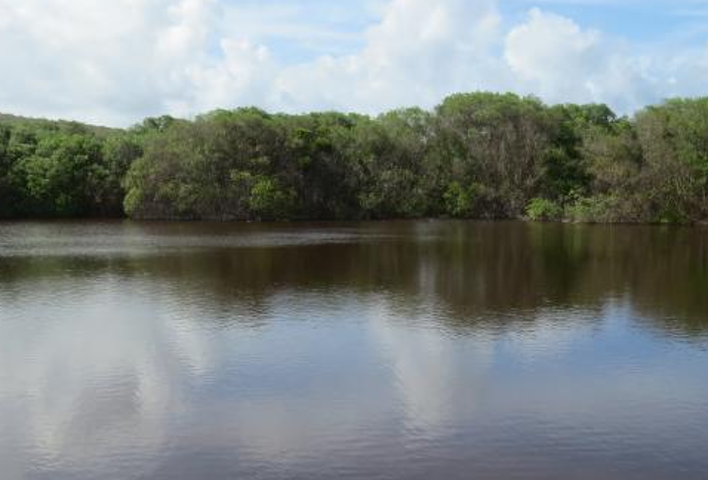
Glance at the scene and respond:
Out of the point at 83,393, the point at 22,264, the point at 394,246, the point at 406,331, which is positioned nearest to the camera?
the point at 83,393

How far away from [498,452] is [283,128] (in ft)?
230

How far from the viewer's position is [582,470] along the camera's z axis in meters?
11.8

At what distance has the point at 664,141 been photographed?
69515 millimetres

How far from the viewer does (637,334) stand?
856 inches

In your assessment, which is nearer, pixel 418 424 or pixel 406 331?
pixel 418 424

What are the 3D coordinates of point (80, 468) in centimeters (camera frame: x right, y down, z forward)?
(-412, 345, 1170)

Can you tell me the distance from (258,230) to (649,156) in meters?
34.5

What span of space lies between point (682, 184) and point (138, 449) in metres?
65.4

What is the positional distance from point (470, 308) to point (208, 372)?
11.1 m

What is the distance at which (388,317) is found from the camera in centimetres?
2381

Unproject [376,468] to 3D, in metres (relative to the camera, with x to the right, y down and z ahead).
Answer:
(0.35, 3.45, 11.78)

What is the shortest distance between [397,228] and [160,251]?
26.4 metres

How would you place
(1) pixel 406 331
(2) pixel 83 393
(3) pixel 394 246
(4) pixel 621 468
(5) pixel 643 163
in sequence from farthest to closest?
1. (5) pixel 643 163
2. (3) pixel 394 246
3. (1) pixel 406 331
4. (2) pixel 83 393
5. (4) pixel 621 468

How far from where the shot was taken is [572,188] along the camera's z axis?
79.2 metres

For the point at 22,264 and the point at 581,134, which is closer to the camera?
the point at 22,264

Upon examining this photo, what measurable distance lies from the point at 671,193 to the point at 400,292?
161ft

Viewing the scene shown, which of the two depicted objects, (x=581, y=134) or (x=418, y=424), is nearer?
(x=418, y=424)

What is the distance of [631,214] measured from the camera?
72625mm

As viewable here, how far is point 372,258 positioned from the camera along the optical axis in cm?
4115

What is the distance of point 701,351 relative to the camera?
1972 cm

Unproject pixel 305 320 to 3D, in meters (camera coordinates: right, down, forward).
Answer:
(-1.41, 2.37, 23.08)

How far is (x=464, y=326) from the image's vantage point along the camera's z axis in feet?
74.0
